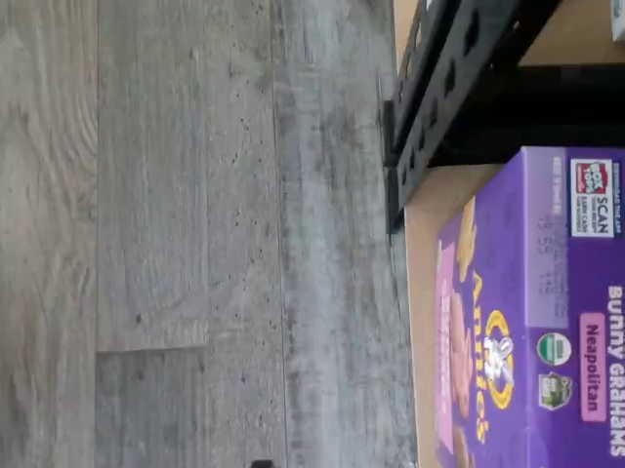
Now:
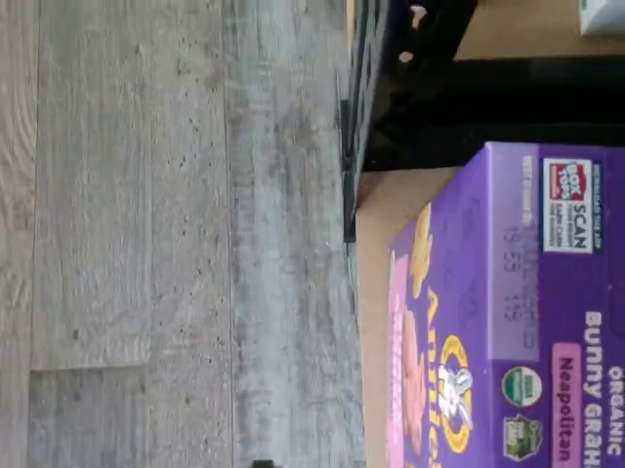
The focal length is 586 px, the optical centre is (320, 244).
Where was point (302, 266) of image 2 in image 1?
[347, 255]
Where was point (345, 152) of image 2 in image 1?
[389, 149]
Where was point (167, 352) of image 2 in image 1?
[223, 335]
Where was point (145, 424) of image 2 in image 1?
[205, 401]
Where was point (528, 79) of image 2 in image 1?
[571, 82]
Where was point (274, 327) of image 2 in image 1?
[322, 311]
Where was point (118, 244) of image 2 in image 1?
[176, 235]
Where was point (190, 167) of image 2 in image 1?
[242, 163]
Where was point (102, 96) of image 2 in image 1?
[158, 96]
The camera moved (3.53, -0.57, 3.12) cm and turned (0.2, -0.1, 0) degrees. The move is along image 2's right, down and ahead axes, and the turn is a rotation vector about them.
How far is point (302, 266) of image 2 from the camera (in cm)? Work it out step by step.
Match in image 1: (347, 255)
Lens distortion: small
With the camera's turn undone = (347, 255) rotated by (-0.2, 0.1, 0) degrees = (348, 257)
Disparity in x = 348 - 302 = 46 px
Pixels from centre = 348 - 320 = 28 px
Depth = (focal length · move right - pixels from centre · move ahead) / disparity = (586 · 3.53 - 28 · 3.12) / 46 = (2068.58 - 87.36) / 46 = 1981.22 / 46 = 43.1 cm
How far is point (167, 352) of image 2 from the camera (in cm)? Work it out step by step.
Match in image 1: (223, 335)
Lens distortion: small
With the camera's turn undone = (223, 335) rotated by (-0.2, 0.1, 0) degrees = (224, 337)
Disparity in x = 224 - 167 = 57 px
Pixels from centre = 224 - 320 = -96 px
Depth = (focal length · move right - pixels from centre · move ahead) / disparity = (586 · 3.53 - (-96) · 3.12) / 57 = (2068.58 - (-299.52)) / 57 = 2368.1 / 57 = 41.5 cm
